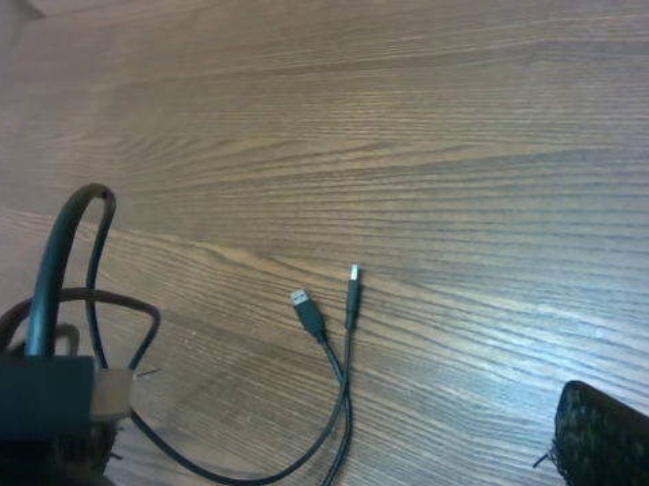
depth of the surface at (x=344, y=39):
46.0 centimeters
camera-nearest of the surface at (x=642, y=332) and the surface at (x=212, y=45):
the surface at (x=642, y=332)
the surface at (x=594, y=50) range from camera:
33.1 centimeters
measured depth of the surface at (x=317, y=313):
34.9 centimeters
